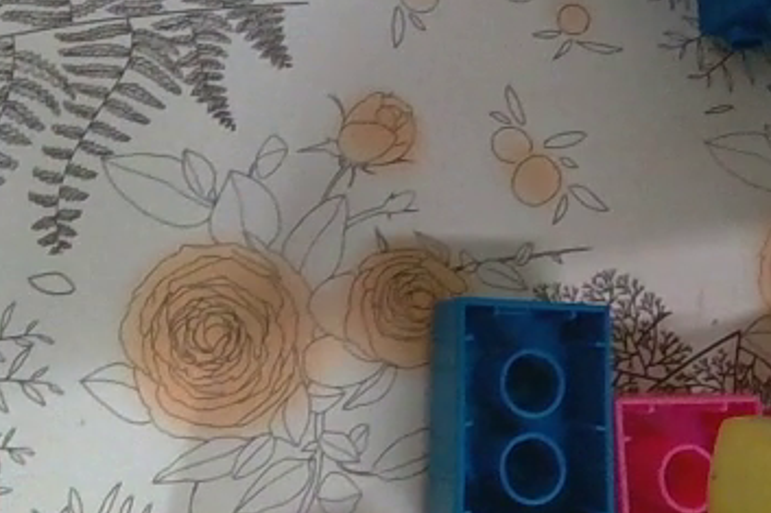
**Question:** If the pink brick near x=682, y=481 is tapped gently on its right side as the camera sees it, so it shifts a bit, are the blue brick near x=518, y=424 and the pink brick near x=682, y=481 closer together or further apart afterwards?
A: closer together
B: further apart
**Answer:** A

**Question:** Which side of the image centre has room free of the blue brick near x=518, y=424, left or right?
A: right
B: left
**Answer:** B

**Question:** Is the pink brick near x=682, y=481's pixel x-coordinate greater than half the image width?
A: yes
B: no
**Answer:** A

